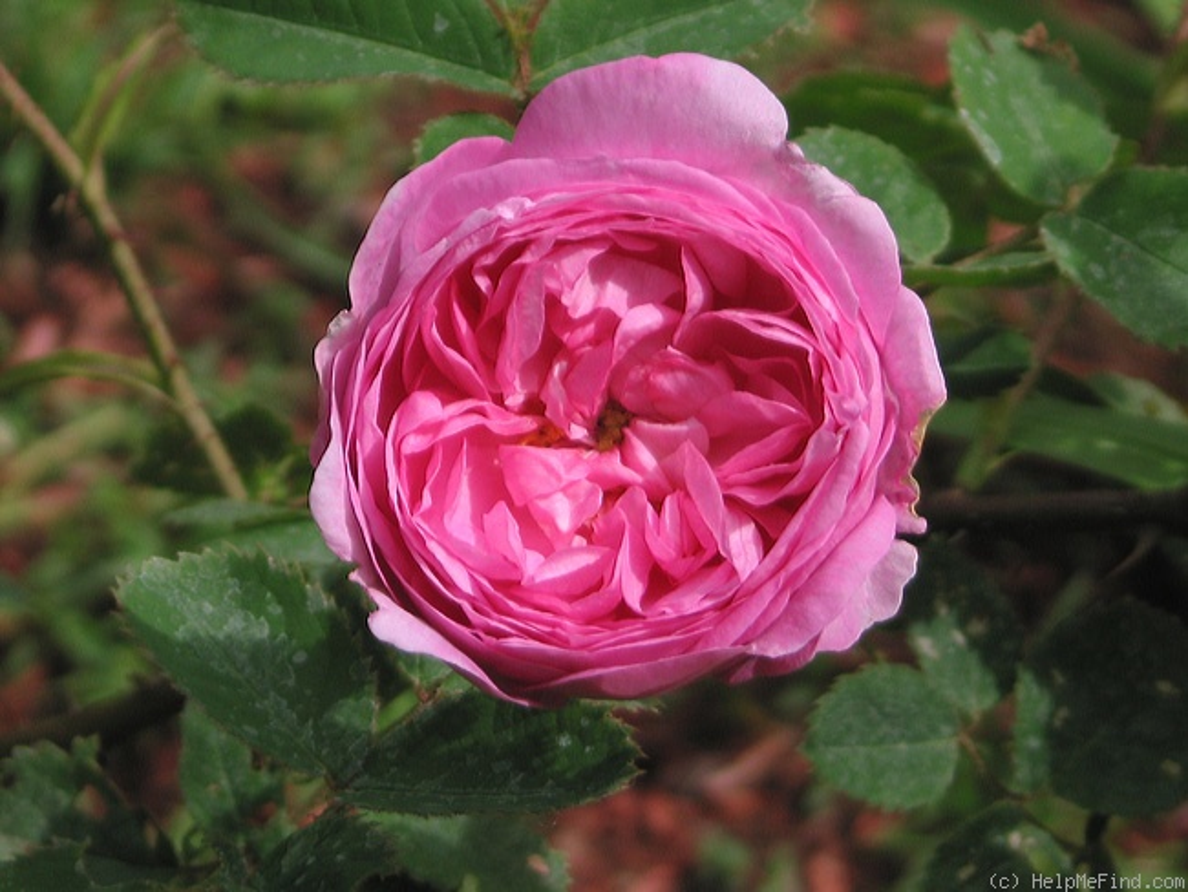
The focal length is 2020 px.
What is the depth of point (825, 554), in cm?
20.3
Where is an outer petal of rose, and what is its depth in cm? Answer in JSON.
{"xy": [655, 116], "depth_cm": 21.3}
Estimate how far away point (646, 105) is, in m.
0.213
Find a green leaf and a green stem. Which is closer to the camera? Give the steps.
Green leaf: at (492, 757), depth ≈ 22.2 cm
Green stem: at (1015, 397), depth ≈ 29.9 cm
Comparison: 22.2 < 29.9
Closer to the camera: green leaf
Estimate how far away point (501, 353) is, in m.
0.230
